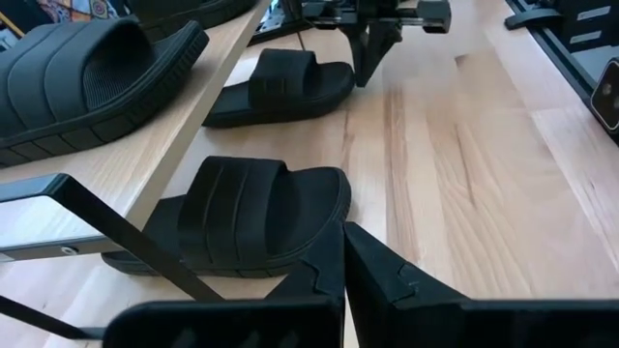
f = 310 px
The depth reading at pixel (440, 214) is twenty-seven centimetres.
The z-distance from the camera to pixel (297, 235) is twenty-seven centimetres.
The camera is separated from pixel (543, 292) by twenty centimetres.
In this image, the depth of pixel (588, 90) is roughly thirty-one centimetres.
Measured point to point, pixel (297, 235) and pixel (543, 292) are eighteen centimetres apart.
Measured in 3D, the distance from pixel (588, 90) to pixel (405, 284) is thirty-eight centimetres.
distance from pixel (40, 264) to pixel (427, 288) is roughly fifty centimetres
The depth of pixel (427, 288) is six centimetres.
